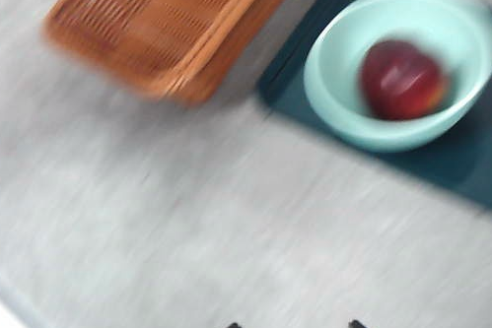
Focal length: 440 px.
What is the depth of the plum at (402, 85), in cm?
30.2
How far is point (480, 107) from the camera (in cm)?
32.8
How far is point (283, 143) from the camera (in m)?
0.369
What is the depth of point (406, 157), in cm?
33.0
